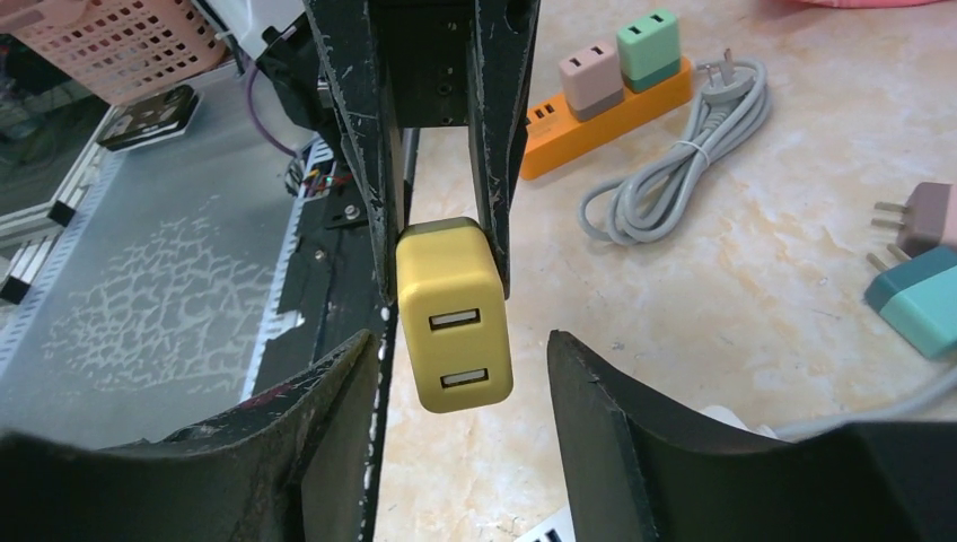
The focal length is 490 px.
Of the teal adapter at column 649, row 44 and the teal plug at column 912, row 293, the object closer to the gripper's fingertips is the teal plug.
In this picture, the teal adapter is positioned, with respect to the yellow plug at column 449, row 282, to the right.
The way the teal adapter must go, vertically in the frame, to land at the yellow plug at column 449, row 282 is down.
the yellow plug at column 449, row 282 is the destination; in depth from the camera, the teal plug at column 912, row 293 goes closer
